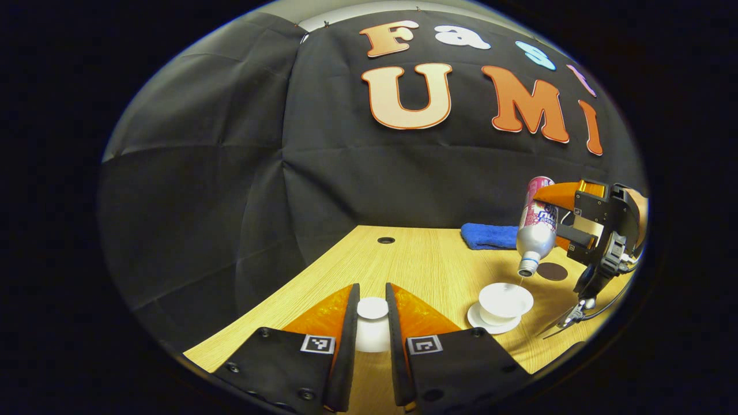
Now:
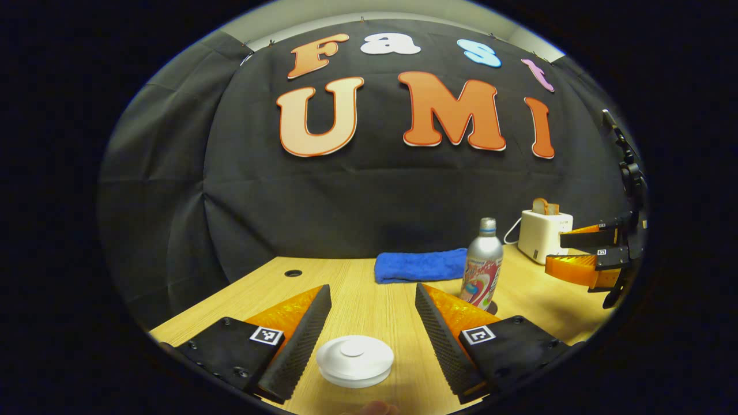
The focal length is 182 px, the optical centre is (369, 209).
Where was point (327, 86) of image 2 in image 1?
[416, 68]
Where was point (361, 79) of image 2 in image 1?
[448, 66]
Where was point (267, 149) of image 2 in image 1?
[354, 121]
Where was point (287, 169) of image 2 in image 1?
[379, 139]
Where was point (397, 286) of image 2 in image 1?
[488, 252]
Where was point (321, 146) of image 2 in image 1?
[417, 121]
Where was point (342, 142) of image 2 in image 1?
[438, 119]
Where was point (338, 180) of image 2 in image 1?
[435, 153]
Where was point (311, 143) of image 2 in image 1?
[406, 118]
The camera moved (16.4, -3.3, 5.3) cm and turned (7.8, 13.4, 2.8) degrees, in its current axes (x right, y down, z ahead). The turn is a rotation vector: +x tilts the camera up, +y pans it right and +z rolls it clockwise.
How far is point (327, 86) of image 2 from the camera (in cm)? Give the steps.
Same point in image 1: (416, 68)
Lens distortion: too large to triangulate
Estimated depth: about 46.7 cm
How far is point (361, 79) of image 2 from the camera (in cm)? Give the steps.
Same point in image 1: (448, 66)
Lens distortion: too large to triangulate
Estimated depth: about 45.0 cm
